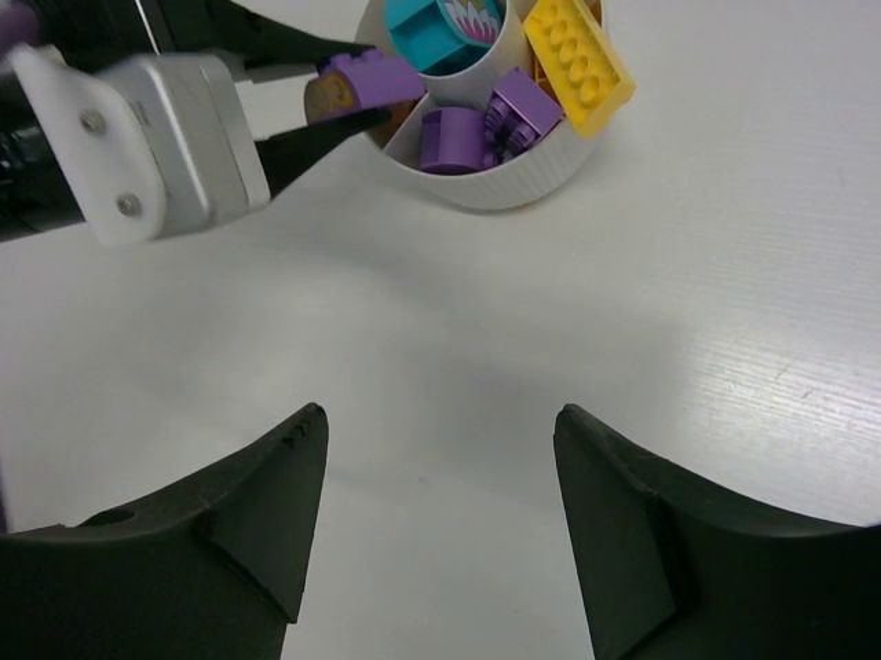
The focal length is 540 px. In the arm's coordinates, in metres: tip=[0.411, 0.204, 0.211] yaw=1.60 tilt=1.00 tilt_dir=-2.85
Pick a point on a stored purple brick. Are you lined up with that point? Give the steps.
Stored purple brick: pixel (368, 81)
Going straight down, the gripper lands at: (569, 401)
Offset right in the picture: about -0.049 m
Offset up in the picture: about 0.133 m
Picture right, in the arm's axes = (cos(yaw), sin(yaw)) = (cos(1.60), sin(1.60)) = (-0.029, 1.000)
Picture up, in the arm's axes = (-sin(yaw), cos(yaw)) = (-1.000, -0.029)
Move = offset right * picture right + offset up * picture up = -0.049 * (-0.029, 1.000) + 0.133 * (-1.000, -0.029) = (-0.132, -0.053) m
Target = tip + move = (0.411, 0.204) + (-0.132, -0.053) = (0.279, 0.151) m
Length of the move = sqrt((-0.132)^2 + (-0.053)^2) = 0.142 m
Lined up (within 0.02 m)? 0.142 >= 0.02, so no
